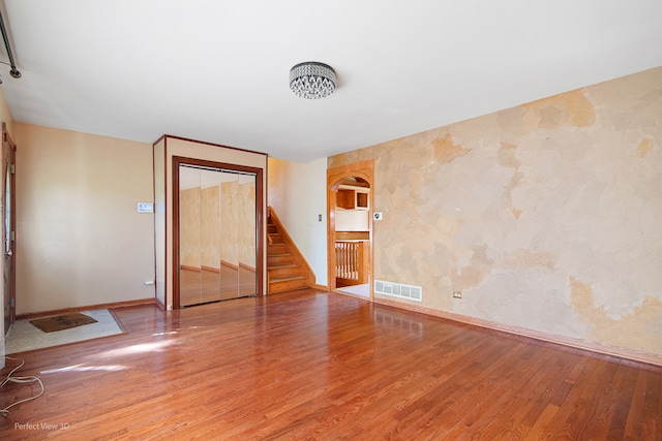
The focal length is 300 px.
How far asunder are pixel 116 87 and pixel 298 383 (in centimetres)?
329

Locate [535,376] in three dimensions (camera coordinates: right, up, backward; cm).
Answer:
(170, -130, -251)

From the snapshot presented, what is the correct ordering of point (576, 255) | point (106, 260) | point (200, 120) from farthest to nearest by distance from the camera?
1. point (106, 260)
2. point (200, 120)
3. point (576, 255)

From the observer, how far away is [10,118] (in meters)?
3.83

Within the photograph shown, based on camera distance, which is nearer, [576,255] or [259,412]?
[259,412]

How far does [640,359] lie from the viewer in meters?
2.77

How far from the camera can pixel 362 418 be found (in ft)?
6.39

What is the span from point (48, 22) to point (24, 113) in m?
2.49

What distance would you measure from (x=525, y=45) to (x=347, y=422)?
305cm

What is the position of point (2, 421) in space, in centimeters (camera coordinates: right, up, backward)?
(-206, -127, -190)

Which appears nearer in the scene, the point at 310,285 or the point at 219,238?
the point at 219,238

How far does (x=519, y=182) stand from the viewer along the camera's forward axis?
11.6ft

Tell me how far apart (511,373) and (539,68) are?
269 cm

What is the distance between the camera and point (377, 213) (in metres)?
5.10

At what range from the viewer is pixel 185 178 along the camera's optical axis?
4.80 metres

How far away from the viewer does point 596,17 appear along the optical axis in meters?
2.07

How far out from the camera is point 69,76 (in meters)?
2.84

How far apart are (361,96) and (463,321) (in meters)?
3.10

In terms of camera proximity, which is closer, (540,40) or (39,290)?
(540,40)

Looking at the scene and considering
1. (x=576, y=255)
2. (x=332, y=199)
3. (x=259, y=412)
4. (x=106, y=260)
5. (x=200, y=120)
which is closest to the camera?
(x=259, y=412)

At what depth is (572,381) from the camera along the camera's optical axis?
2.43 metres

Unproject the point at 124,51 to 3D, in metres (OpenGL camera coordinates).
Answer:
(-1.65, 1.36, -2.42)

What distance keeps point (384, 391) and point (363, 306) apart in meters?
2.59
